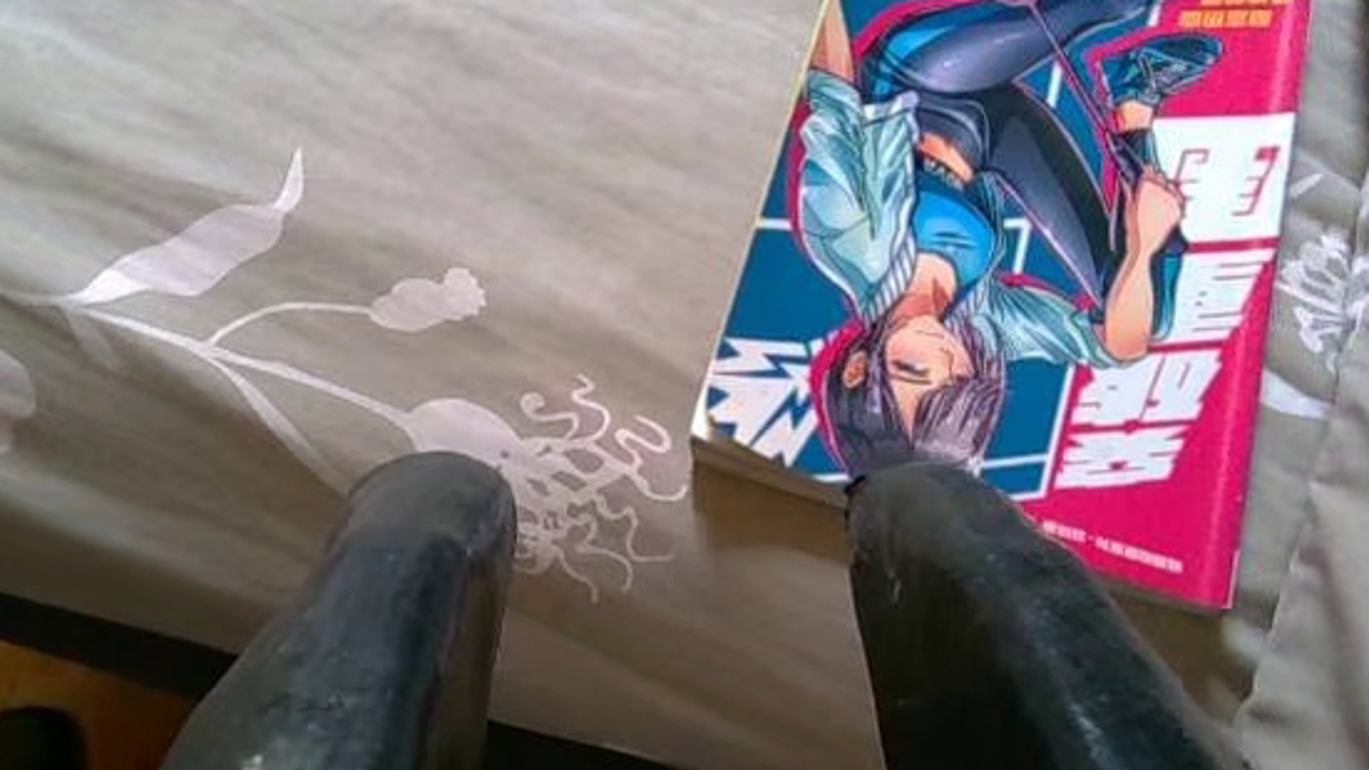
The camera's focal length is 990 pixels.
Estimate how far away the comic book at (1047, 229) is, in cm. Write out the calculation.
True size: about 14.5 cm
Edges: (781, 151), (1270, 295)
Size in pixels = sqrt((1270 - 781)^2 + (295 - 151)^2) = 510 px
Distance = focal length * true size / size in pixels = 990 * 14.5 / 510 = 28.1 cm
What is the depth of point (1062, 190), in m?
0.285
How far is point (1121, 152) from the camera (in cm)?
29.0
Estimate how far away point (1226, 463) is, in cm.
26.4
